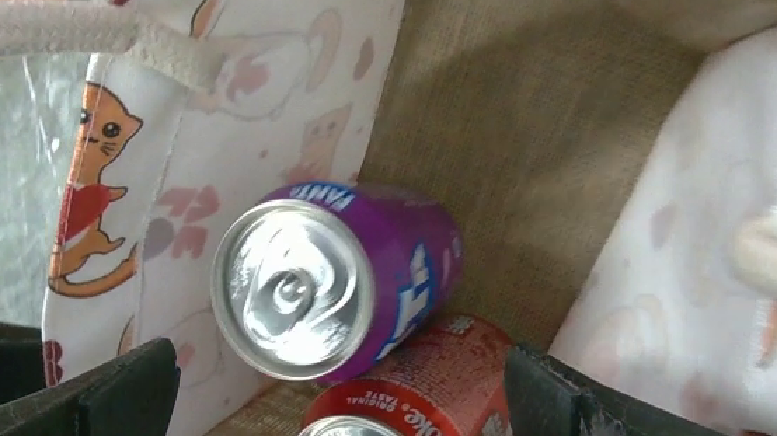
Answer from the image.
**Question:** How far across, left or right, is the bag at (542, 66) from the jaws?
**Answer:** right by 7.7 centimetres

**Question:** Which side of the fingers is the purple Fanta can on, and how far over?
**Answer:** left by 0.6 centimetres

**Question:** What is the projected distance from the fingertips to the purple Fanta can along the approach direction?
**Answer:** about 2.3 centimetres

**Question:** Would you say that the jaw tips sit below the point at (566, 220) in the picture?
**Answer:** yes

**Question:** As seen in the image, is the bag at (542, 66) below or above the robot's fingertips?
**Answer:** above

